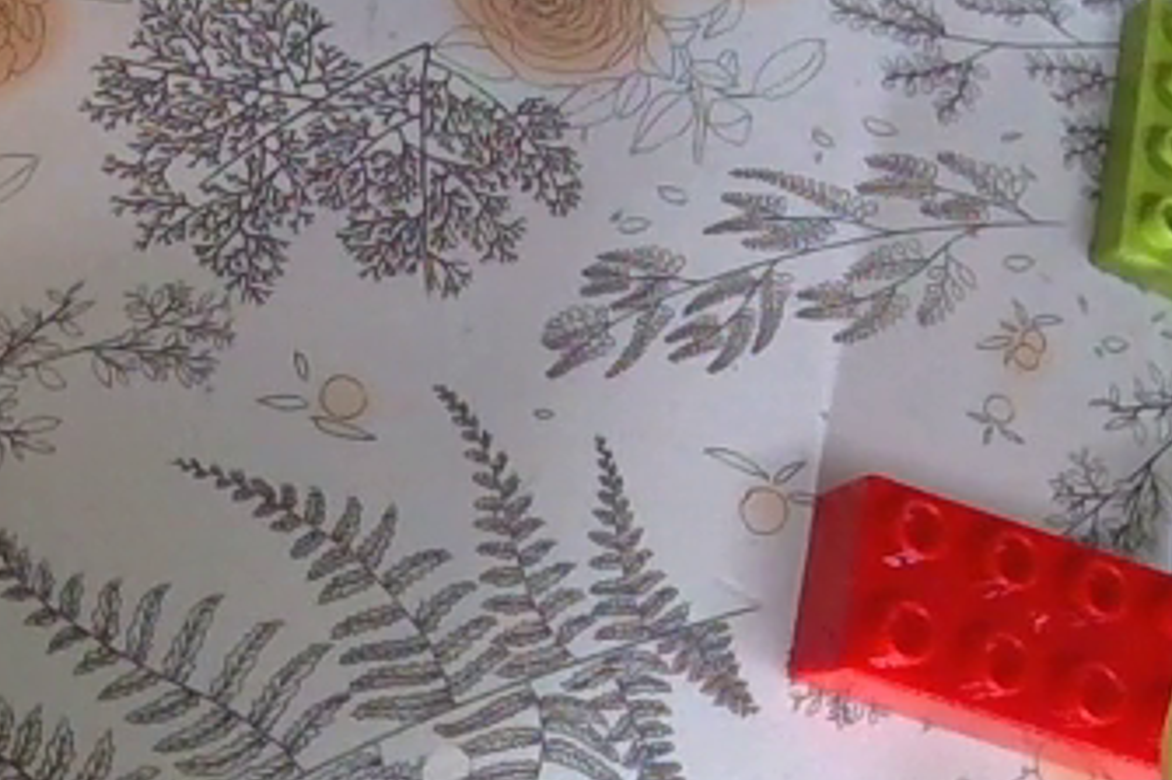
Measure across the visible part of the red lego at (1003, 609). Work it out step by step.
True span: about 3.3 cm
Edge pixels: (964, 733), (1028, 530)
Apparent span = sqrt((1028 - 964)^2 + (733 - 530)^2) = 213 px
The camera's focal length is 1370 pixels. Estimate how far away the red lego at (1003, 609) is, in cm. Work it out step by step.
Depth = focal length * true span / apparent span = 1370 * 3.3 / 213 = 21.2 cm
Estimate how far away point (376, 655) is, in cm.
20.6
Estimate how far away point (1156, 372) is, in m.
0.258
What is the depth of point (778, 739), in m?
0.215
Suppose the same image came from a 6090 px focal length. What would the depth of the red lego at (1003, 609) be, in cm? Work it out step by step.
Depth = focal length * true span / apparent span = 6090 * 3.3 / 213 = 94.4 cm
